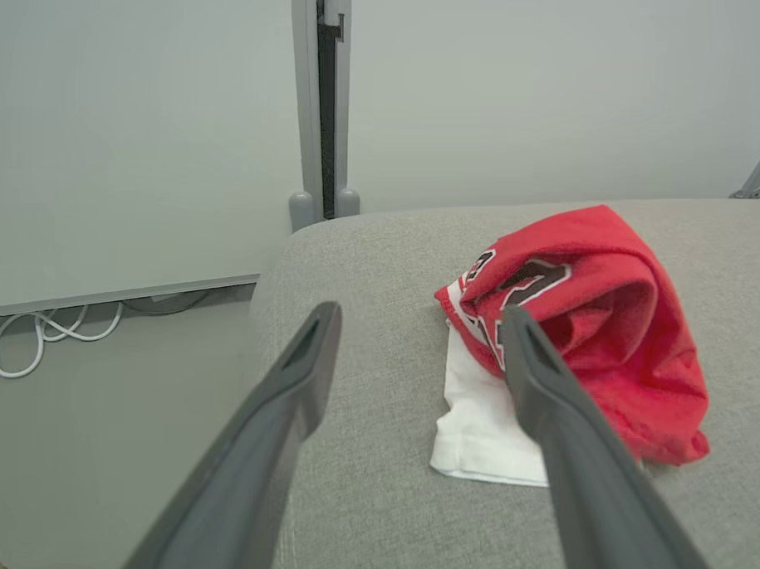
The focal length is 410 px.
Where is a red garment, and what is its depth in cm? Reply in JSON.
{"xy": [572, 266], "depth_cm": 20.8}
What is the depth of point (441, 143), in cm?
70.4
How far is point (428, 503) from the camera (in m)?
0.210
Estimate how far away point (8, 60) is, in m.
0.442
